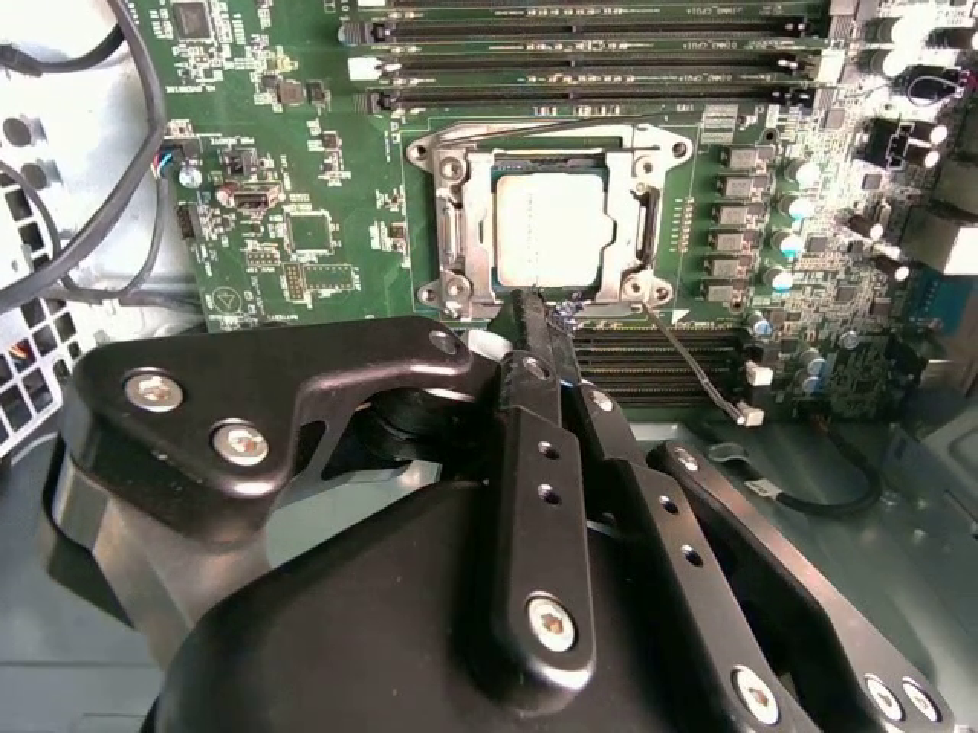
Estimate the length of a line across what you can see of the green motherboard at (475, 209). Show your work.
Real size ≈ 28.0 cm
Opposite edges: (179, 209), (931, 209)
Size in pixels = 931 - 179 = 752 px
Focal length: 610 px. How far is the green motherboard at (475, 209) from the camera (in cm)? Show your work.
Depth = focal length · real size / size in pixels = 610 · 28.0 / 752 = 22.7 cm
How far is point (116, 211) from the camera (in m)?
0.189
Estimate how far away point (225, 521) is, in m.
0.068
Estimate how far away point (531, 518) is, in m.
0.078
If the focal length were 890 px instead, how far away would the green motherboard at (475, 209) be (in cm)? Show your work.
Depth = focal length · real size / size in pixels = 890 · 28.0 / 752 = 33.1 cm
